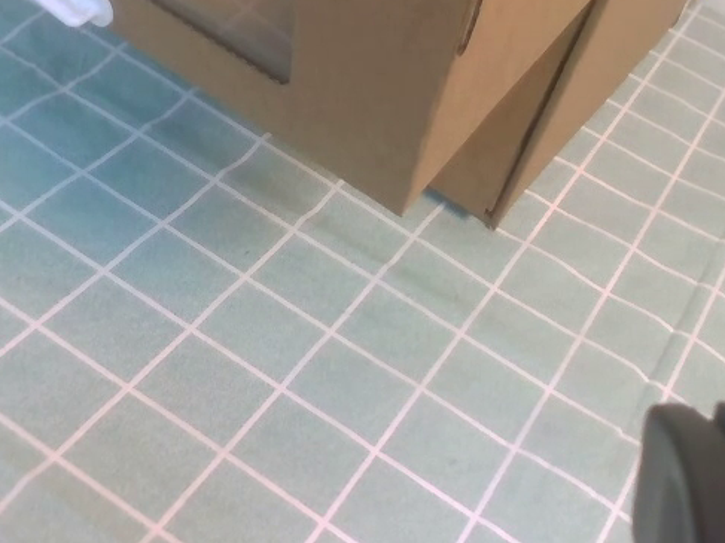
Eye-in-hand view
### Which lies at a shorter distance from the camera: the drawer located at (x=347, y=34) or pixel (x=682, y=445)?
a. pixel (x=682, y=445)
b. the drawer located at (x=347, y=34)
a

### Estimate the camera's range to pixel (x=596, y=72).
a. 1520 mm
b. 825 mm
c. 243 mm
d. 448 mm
d

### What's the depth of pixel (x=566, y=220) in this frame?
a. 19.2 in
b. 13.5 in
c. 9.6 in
a

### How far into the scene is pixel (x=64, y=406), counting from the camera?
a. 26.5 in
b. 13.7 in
b

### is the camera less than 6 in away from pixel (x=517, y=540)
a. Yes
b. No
b

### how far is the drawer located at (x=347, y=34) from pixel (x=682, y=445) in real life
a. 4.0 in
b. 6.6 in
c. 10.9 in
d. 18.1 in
b

